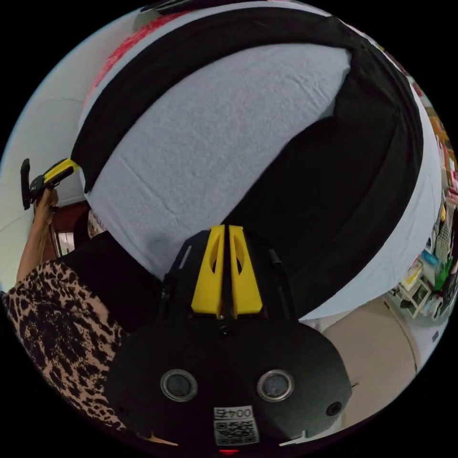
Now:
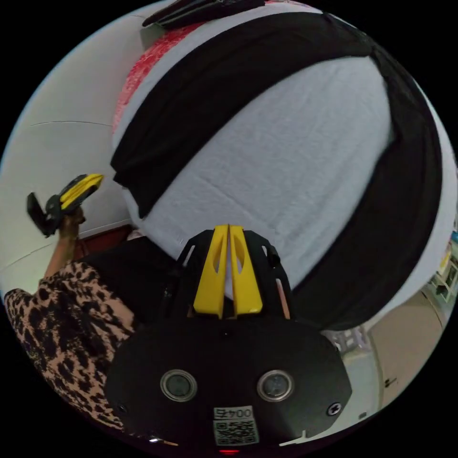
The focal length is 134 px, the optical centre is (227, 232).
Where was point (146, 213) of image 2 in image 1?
moved
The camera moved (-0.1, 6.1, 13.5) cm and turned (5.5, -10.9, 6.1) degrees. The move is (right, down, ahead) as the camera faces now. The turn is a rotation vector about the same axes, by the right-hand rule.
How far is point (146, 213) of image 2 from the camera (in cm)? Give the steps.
Same point in image 1: it moved, so can't triangulate
Estimated depth: about 18.0 cm
